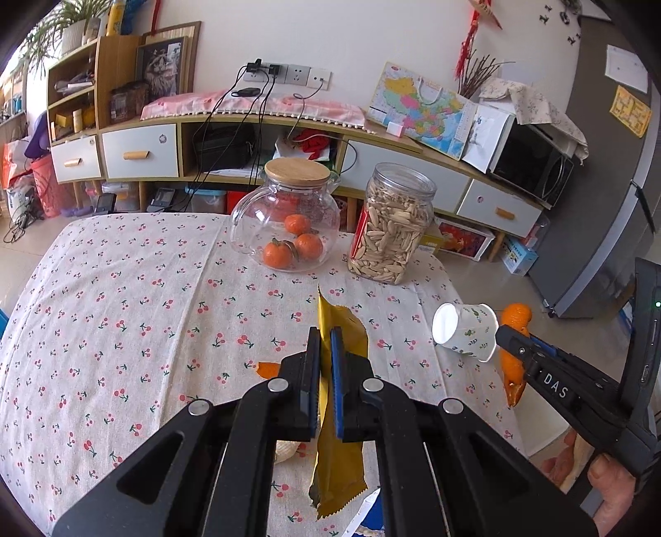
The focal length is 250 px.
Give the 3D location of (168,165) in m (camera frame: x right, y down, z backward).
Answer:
(-0.552, -0.378, -0.713)

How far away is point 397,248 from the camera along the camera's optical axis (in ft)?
1.110

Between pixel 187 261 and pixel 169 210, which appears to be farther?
pixel 169 210

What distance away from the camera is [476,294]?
0.910 meters

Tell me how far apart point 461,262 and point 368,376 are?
1.142 m

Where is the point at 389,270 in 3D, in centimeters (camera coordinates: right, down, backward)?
(9.1, -0.4, -35.5)

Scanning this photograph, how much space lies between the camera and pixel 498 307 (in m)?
0.884

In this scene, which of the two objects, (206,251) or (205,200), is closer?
(206,251)

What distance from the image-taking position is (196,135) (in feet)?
2.303

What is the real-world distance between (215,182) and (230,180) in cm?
8.3

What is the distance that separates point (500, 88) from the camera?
22.64 inches

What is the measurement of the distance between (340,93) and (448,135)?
467mm

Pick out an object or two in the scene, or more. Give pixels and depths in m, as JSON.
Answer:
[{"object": "cherry-print tablecloth", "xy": [123, 310], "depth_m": 0.239}, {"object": "flat yellow foil snack wrapper", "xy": [339, 462], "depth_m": 0.090}]

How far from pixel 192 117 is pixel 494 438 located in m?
0.931

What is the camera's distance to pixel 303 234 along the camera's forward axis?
0.326 metres

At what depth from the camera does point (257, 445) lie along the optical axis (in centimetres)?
5.0

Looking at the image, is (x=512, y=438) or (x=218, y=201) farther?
(x=218, y=201)

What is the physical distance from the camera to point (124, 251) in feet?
0.996
